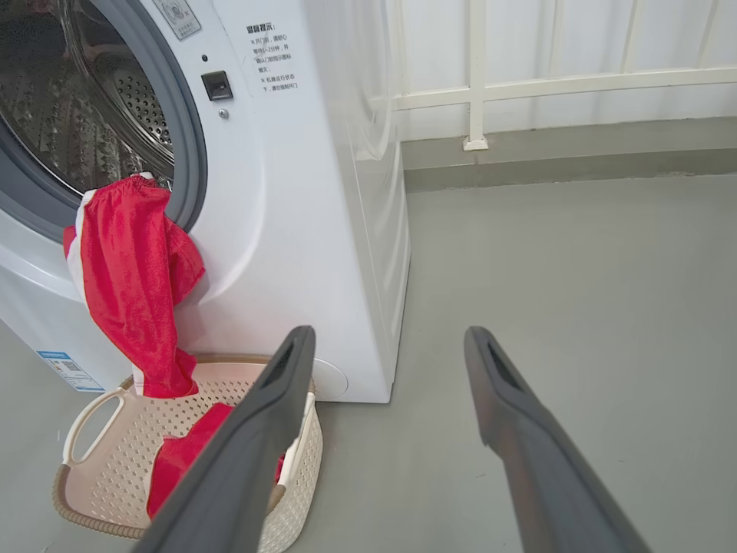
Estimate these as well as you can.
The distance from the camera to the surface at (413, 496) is 0.466 m.
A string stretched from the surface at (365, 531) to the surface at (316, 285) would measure 0.302 m.
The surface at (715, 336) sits 0.566 m from the camera.
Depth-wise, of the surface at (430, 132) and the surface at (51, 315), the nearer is the surface at (51, 315).
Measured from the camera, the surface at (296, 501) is 0.412 m away.
